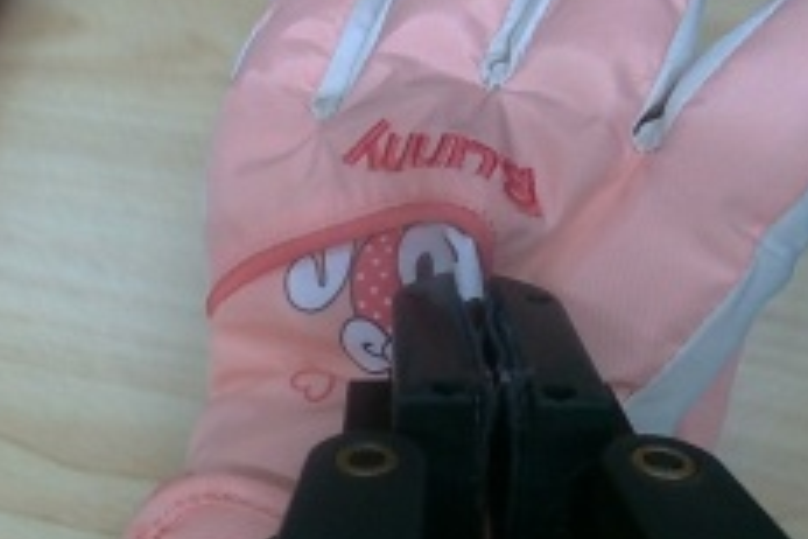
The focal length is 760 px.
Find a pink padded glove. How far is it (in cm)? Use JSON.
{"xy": [484, 124], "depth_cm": 14.2}
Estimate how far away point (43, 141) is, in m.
0.191
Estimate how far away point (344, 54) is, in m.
0.161
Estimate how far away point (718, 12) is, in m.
0.216
